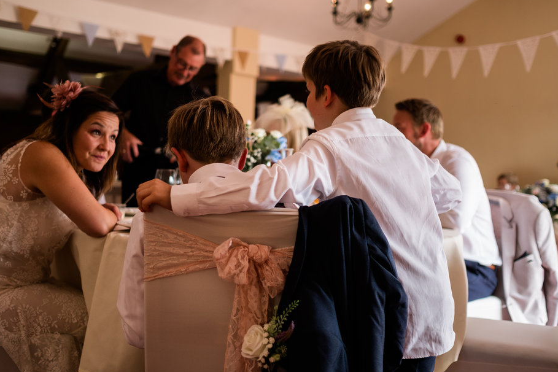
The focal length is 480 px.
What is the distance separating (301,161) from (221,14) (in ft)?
18.7

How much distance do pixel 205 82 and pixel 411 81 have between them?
3418 millimetres

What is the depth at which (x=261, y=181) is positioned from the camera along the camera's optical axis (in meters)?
1.11

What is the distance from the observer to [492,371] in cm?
156

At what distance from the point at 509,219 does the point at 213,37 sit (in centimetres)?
504

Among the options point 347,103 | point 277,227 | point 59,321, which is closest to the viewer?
point 277,227

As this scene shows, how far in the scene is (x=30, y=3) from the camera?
5.22 meters

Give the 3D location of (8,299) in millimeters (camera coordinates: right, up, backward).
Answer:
(-929, -388, -1627)

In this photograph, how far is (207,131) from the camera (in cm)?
129

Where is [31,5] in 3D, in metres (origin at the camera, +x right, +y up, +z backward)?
(-2.71, 1.97, -5.22)

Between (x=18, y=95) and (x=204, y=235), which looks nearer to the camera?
(x=204, y=235)

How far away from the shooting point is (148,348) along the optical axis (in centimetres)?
114

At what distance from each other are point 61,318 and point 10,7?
4689 mm

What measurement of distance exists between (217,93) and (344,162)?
6349 millimetres

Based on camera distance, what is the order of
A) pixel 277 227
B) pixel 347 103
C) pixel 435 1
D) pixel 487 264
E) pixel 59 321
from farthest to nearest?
pixel 435 1, pixel 487 264, pixel 59 321, pixel 347 103, pixel 277 227

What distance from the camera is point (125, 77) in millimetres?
6372

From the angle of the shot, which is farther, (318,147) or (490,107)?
(490,107)

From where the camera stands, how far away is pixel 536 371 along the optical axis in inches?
58.8

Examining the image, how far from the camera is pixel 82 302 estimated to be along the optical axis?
172 cm

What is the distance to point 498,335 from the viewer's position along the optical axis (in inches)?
62.5

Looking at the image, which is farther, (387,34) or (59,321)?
(387,34)

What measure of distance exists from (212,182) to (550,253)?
6.92 ft

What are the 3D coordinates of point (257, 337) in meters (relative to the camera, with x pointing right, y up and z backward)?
(-0.05, -0.32, -1.02)
